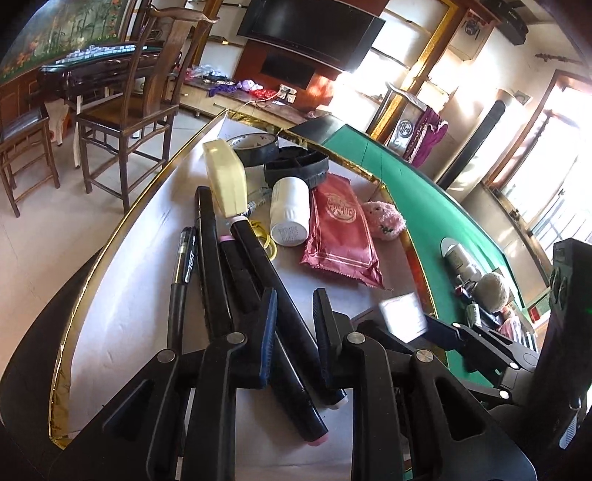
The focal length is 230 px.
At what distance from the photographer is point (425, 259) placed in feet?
0.981

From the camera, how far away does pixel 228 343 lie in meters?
0.074

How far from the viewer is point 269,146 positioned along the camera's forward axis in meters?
0.206

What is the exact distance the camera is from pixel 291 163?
208 mm

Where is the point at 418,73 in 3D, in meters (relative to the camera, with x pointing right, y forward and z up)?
(1.124, 1.398, 1.515)

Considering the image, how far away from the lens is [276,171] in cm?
20.1

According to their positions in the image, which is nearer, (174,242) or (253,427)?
(253,427)

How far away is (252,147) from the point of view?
0.674 feet

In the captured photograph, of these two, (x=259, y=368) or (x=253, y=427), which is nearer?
(x=259, y=368)

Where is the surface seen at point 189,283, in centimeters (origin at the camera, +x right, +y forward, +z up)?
(-6.4, 13.0, -2.6)

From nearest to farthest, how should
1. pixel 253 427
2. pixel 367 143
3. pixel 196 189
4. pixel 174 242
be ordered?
pixel 253 427
pixel 174 242
pixel 196 189
pixel 367 143

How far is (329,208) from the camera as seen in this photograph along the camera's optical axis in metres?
0.210

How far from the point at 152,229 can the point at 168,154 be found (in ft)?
4.267

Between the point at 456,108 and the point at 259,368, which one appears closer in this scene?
the point at 259,368

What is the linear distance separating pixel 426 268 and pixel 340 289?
178 millimetres

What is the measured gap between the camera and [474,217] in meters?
1.568

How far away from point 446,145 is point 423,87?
594 millimetres

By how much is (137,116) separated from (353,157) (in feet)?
3.034

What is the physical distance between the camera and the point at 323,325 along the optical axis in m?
0.088

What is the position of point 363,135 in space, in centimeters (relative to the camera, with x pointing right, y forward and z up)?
(22.1, 63.8, 33.2)

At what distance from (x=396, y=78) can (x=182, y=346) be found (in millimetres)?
2361

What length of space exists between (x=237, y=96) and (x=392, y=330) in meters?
2.240

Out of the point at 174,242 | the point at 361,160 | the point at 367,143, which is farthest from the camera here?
the point at 367,143
